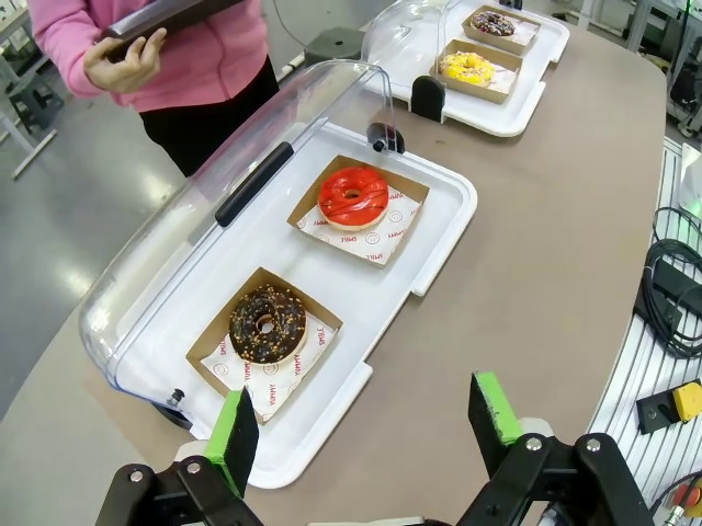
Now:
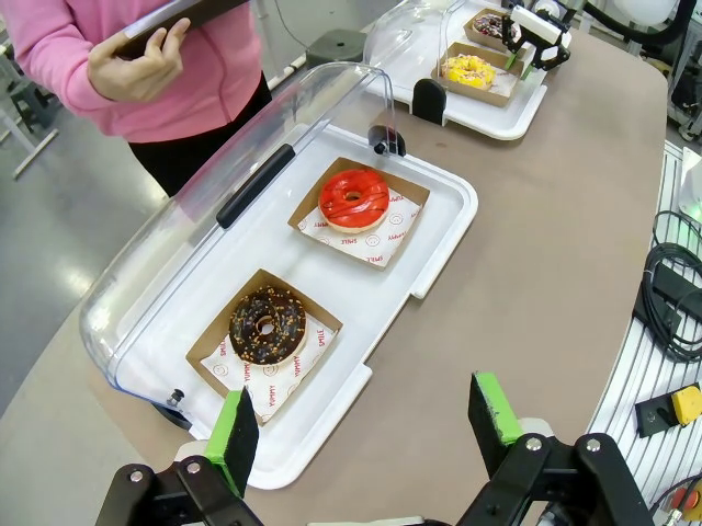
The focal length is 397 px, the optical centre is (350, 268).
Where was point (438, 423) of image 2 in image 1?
[439, 421]
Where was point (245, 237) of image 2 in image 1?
[244, 235]
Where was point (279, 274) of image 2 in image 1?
[278, 273]
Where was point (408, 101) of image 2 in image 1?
[407, 98]
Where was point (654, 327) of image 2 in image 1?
[655, 323]
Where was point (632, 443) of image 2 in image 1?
[633, 440]
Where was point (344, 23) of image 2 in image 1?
[342, 22]
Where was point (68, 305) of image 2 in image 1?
[68, 306]
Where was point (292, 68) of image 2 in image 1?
[290, 67]
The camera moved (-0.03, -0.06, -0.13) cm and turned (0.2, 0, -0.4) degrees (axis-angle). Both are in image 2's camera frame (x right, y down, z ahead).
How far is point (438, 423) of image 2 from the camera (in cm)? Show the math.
Match in image 1: (439, 421)
Lens distortion: too large to triangulate
Depth ≈ 40.3 cm
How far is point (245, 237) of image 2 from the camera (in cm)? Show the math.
Match in image 1: (244, 235)
Lens distortion: small
With the camera's turn undone = (244, 235) rotated by (-0.2, 0, 0.4) degrees = (244, 236)
Shift in x = 244 - 245 = -1 px, too small to triangulate
Depth ≈ 53.0 cm
